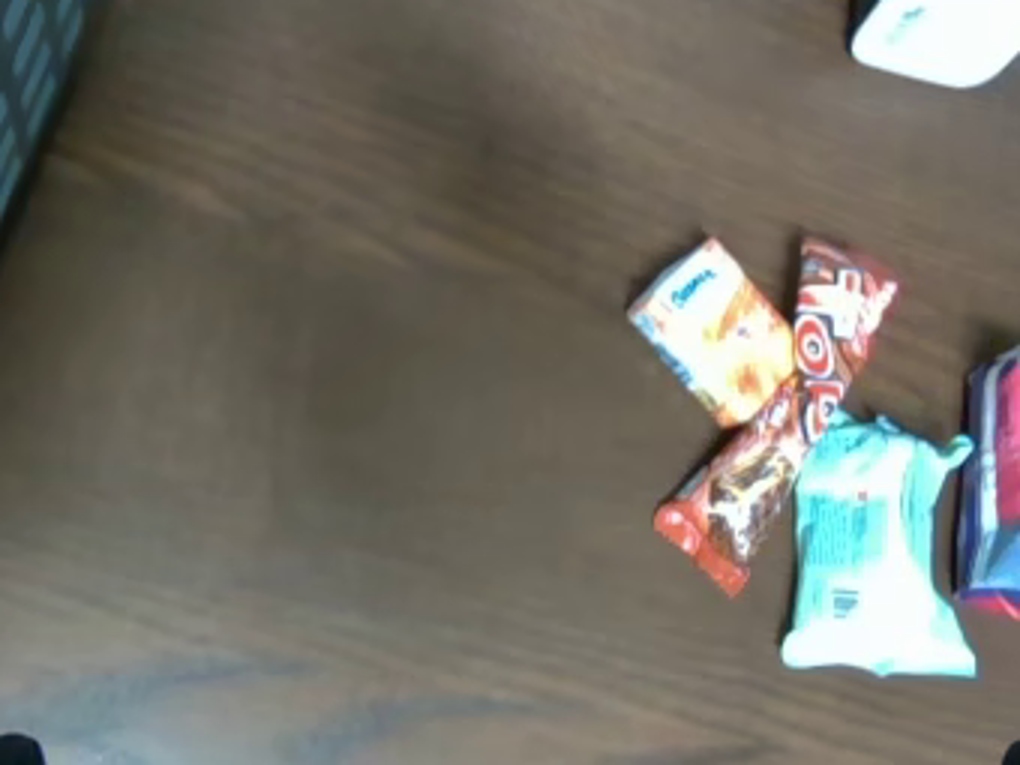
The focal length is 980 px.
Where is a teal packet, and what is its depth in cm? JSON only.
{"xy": [874, 616], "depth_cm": 43.2}
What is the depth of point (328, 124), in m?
0.446
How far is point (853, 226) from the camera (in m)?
0.503
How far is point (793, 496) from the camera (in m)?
0.466
